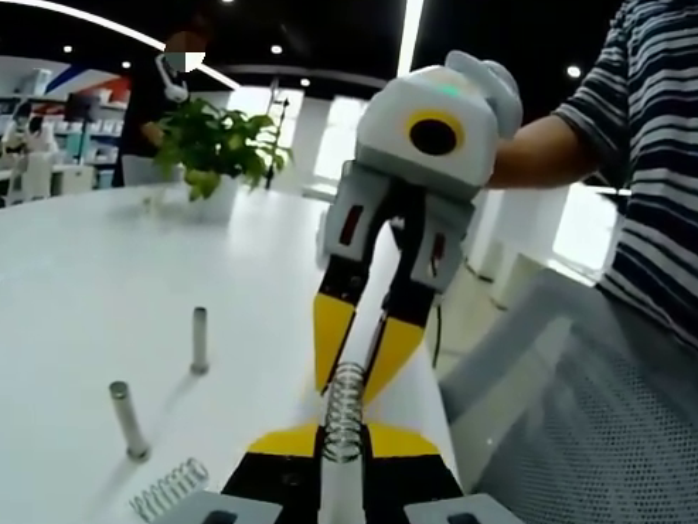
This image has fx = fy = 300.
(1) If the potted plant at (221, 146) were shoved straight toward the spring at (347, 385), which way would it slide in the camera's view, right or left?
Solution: Right.
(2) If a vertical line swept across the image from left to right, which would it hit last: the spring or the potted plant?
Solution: The spring.
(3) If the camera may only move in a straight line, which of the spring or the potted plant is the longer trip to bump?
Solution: The potted plant.
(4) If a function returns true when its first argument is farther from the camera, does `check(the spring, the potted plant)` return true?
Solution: No.
